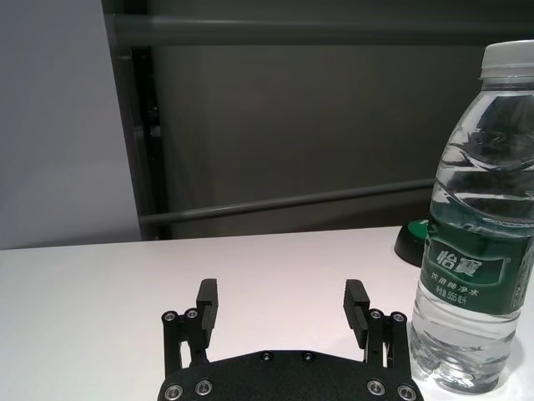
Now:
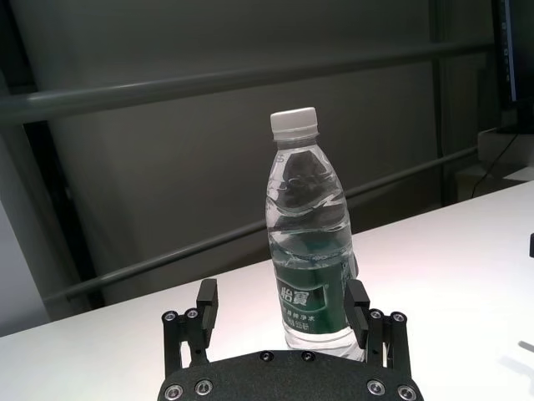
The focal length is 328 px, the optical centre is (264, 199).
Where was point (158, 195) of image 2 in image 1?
[241, 144]
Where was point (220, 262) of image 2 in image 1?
[287, 224]
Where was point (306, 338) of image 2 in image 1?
[457, 313]
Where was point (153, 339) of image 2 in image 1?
[248, 279]
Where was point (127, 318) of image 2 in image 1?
[217, 254]
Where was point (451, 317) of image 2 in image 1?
out of view
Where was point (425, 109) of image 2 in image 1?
out of view
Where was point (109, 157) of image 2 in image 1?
[203, 96]
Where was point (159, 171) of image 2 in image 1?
[247, 120]
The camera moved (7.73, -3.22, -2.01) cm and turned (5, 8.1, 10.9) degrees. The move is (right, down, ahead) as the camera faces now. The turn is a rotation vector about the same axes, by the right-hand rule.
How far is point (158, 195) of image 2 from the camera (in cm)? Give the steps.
In image 1: (241, 144)
Lens distortion: small
Without the rotation = (241, 144) rotated by (-5, -8.1, -10.9) degrees = (187, 182)
Shift in x = 187 - 158 = 29 px
Pixels from centre = 187 - 264 = -77 px
Depth = (focal length × move right - pixels from centre × move ahead) / shift = (328 × 7.73 - (-77) × (-2.01)) / 29 = (2535.44 - 154.77) / 29 = 2380.67 / 29 = 82.1 cm
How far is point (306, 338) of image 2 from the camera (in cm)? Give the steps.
In image 1: (457, 313)
Lens distortion: small
Without the rotation = (457, 313) rotated by (-5, -8.1, -10.9) degrees = (423, 303)
Shift in x = 423 - 306 = 117 px
Pixels from centre = 423 - 264 = 159 px
Depth = (focal length × move right - pixels from centre × move ahead) / shift = (328 × 7.73 - 159 × (-2.01)) / 117 = (2535.44 - (-319.59)) / 117 = 2855.03 / 117 = 24.4 cm
